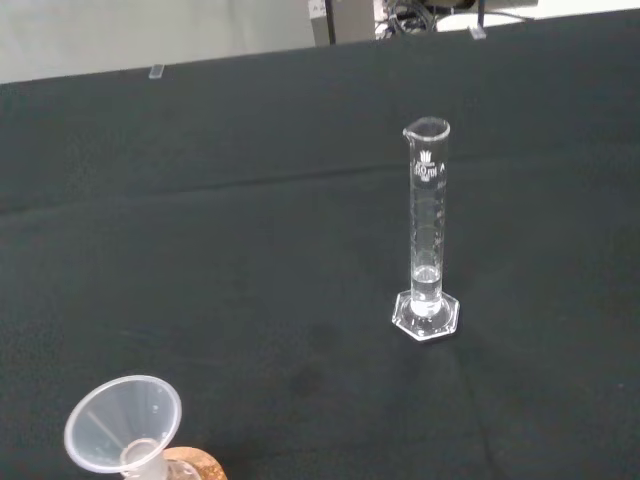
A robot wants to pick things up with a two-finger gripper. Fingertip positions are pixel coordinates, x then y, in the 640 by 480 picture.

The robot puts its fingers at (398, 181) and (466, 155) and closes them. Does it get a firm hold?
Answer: Yes

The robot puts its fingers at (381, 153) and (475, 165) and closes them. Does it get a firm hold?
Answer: Yes

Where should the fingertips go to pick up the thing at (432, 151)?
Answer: [[377, 159], [476, 165]]

